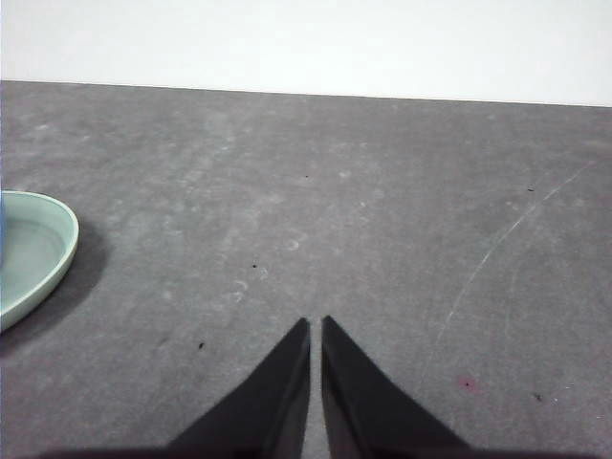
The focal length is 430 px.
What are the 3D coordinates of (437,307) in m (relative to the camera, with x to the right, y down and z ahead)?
(0.086, 0.055, 0.301)

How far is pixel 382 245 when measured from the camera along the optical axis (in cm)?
36.2

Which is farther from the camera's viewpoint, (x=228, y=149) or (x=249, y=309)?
(x=228, y=149)

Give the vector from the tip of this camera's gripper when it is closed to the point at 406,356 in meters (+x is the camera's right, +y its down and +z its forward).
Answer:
(0.056, 0.049, 0.143)

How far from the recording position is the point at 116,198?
0.422 m

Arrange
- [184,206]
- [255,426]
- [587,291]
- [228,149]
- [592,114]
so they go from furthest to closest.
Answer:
[592,114]
[228,149]
[184,206]
[587,291]
[255,426]

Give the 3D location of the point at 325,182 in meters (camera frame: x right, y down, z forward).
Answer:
(0.013, -0.049, 0.455)

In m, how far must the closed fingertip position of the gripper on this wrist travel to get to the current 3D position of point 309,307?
0.179

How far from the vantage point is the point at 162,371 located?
0.254 m

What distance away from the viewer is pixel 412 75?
665mm

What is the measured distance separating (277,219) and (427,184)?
0.168 m

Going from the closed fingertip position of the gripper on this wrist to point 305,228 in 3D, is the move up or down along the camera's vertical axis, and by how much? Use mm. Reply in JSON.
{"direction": "up", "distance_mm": 30}

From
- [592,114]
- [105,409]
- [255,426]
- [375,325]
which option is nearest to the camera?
[255,426]

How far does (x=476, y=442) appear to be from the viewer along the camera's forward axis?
0.221 m

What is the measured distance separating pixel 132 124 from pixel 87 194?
192mm

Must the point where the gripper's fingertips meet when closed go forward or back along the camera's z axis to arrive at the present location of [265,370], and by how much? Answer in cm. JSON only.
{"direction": "back", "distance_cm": 3.3}

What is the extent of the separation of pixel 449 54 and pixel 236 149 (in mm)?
359

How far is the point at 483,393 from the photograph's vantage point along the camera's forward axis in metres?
0.245

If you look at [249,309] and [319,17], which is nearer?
[249,309]

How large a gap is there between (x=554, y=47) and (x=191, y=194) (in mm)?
553

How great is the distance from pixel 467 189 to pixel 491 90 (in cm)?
30.3

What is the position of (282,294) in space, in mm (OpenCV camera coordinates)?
(-22, 48, 311)

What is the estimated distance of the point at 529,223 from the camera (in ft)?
1.283

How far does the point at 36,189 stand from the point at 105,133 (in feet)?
0.494

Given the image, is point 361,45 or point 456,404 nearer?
point 456,404

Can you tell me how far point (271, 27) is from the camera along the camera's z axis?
0.653 metres

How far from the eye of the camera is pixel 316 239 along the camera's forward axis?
368 mm
